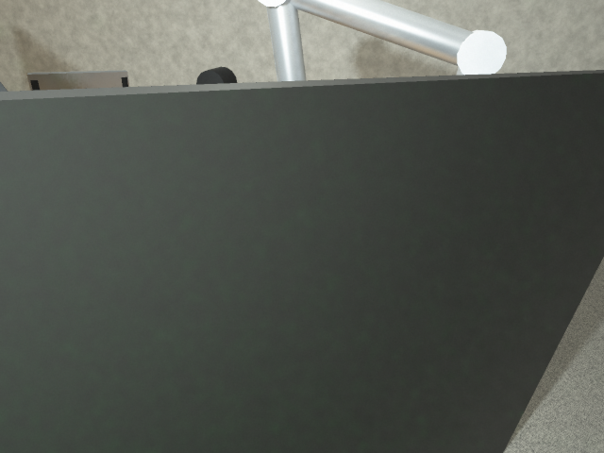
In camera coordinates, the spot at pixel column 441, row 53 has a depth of 32 in.
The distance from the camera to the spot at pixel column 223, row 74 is 43 in.
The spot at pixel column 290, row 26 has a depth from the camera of 34 in.
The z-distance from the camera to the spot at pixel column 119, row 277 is 10 in.
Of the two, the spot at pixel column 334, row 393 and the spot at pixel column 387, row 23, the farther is the spot at pixel column 387, row 23.
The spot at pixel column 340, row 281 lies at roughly 15 in from the camera.
